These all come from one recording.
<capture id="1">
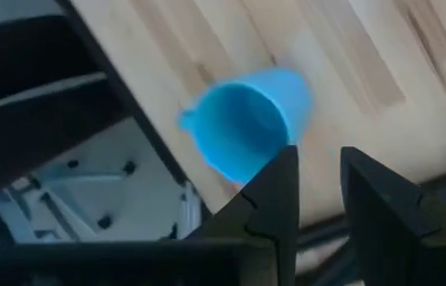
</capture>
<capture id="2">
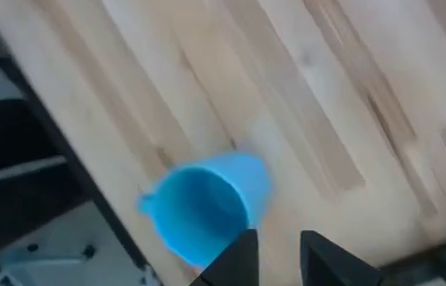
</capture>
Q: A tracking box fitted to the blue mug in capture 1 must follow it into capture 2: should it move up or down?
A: down
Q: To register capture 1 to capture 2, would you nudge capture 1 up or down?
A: down
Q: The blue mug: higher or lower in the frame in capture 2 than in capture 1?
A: lower
